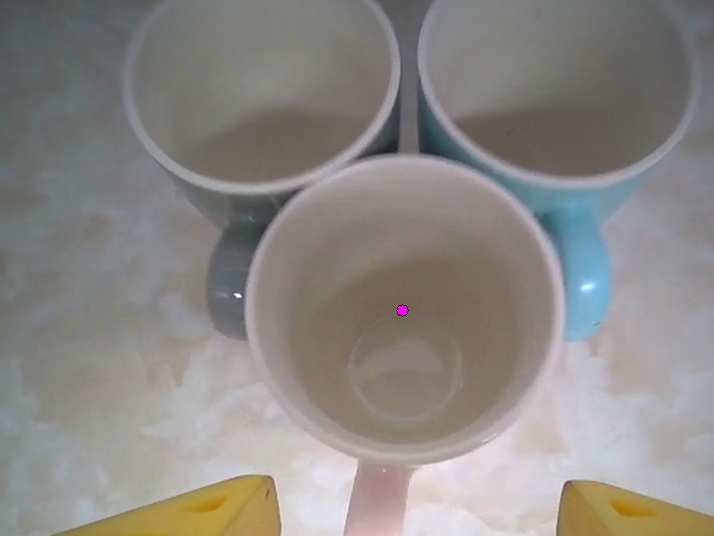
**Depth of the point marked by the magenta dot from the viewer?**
The camera is 24.2 cm from the point marked by the magenta dot.

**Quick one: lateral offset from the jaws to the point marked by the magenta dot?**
Something like 0.7 cm to the left.

